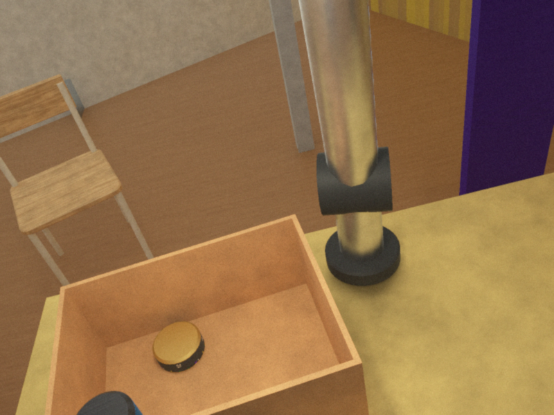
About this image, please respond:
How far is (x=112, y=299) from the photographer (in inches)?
33.06

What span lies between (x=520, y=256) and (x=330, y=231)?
0.357m

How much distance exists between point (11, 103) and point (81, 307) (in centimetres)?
162.3

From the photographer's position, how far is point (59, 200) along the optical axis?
2119 mm

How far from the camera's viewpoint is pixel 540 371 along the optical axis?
730 mm

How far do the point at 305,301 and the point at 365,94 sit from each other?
0.407 m

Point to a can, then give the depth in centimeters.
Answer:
(179, 346), 83.6 centimeters

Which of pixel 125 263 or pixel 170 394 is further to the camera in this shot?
pixel 125 263

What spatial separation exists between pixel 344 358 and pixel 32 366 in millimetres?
586

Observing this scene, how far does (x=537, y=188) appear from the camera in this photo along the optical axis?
1.017 meters

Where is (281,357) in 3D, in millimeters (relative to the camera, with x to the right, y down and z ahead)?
(7, 249, 825)

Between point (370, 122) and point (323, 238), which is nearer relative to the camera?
point (370, 122)

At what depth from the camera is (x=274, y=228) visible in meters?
0.833

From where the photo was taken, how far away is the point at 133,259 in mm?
2447

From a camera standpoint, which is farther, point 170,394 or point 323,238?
point 323,238

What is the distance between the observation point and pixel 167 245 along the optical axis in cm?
247.8

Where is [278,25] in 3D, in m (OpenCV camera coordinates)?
(0.008, -0.878, 2.394)

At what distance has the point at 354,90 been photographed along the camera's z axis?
2.132ft
